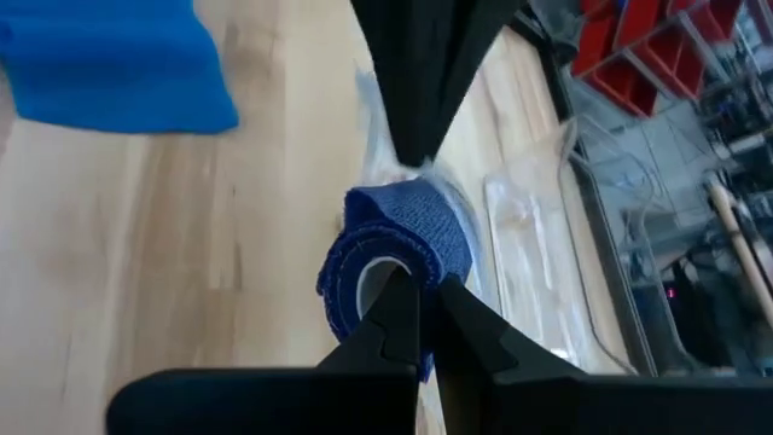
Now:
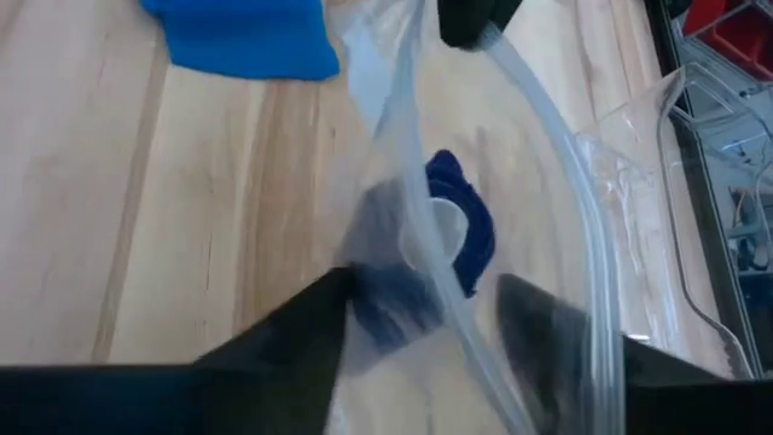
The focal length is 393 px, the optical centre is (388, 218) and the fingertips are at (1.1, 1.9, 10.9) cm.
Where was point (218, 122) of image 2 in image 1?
[85, 189]
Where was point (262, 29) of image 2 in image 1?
[145, 78]
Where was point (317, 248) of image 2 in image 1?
[214, 324]
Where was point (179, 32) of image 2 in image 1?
[27, 77]
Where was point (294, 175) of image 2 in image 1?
[183, 244]
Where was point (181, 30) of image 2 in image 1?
[31, 76]
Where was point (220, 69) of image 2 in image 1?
[88, 123]
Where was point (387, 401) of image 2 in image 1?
out of view
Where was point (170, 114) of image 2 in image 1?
[16, 179]
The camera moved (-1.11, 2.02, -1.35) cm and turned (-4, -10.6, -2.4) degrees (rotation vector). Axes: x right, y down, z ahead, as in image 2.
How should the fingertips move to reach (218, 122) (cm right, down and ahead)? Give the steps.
In image 1: (85, 189)
Lens distortion: small
Without the rotation = (85, 189) rotated by (4, 10.6, 2.4) degrees = (187, 156)
Parallax in y = 156 - 122 = 34 px
Pixels from centre = 156 - 218 = -62 px
Depth = (focal length · move down - pixels from centre · move ahead) / parallax = (393 · 2.02 - (-62) · (-1.35)) / 34 = (793.86 - 83.7) / 34 = 710.16 / 34 = 20.9 cm
Right of the camera ≈ -9.2 cm
Down from the camera ≈ -5.1 cm
Offset = (right, down, depth) - fingertips = (-9.2, -5.1, 20.9) - (1.1, 1.9, 10.9) = (-10.3, -7.0, 10.0) cm
If I closed now, would that point be between the fingertips? no
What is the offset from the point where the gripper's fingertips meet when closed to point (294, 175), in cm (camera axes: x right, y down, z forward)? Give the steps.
In image 1: (183, 244)
Lens distortion: small
Without the rotation = (183, 244) rotated by (4, 10.6, 2.4) degrees = (268, 209)
Parallax in y = 209 - 175 = 34 px
Pixels from centre = 209 - 218 = -9 px
Depth = (focal length · move down - pixels from centre · move ahead) / parallax = (393 · 2.02 - (-9) · (-1.35)) / 34 = (793.86 - 12.15) / 34 = 781.71 / 34 = 23.0 cm
Right of the camera = (x - centre x) · depth / focal length = (294 - 388) · 23.0 / 393 = -5.5 cm
Down from the camera = (y - centre y) · depth / focal length = (175 - 218) · 23.0 / 393 = -2.5 cm
Offset = (right, down, depth) - fingertips = (-5.5, -2.5, 23.0) - (1.1, 1.9, 10.9) = (-6.6, -4.4, 12.1) cm
If I closed now, would that point be between the fingertips? no
